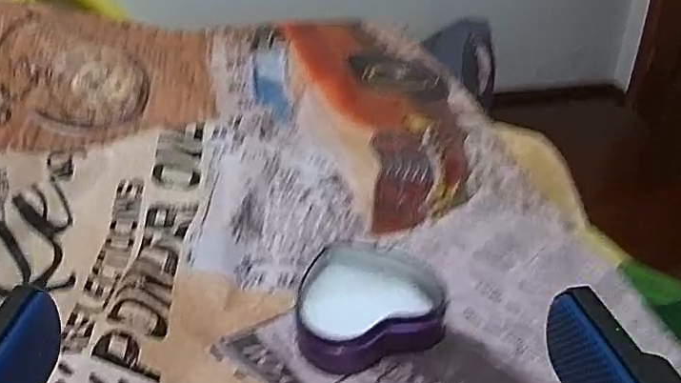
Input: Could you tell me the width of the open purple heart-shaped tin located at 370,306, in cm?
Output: 9.9 centimeters
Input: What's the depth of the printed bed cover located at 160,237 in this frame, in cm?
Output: 42.9 centimeters
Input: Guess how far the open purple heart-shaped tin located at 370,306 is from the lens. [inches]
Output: 14.6 inches
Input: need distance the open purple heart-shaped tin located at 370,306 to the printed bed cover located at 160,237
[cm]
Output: 16.6 centimeters
